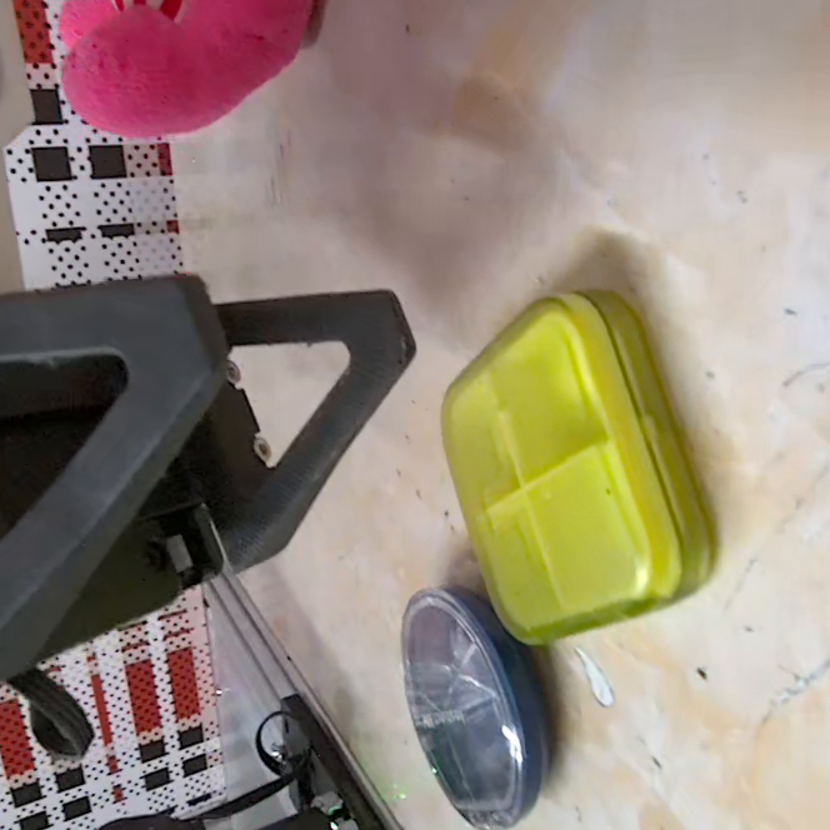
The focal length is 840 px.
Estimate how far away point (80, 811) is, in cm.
71.6
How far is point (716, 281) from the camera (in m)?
0.17
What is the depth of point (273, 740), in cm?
50.3
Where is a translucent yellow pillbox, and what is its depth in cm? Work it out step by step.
Location: (569, 460)
Endpoints: (520, 317), (618, 619)
Apparent size = √((618 − 520)² + (619 − 317)²) = 318 px
Physical size ≈ 6.8 cm
Distance from the camera = focal length × physical size / apparent size = 840 × 6.8 / 318 = 18.0 cm
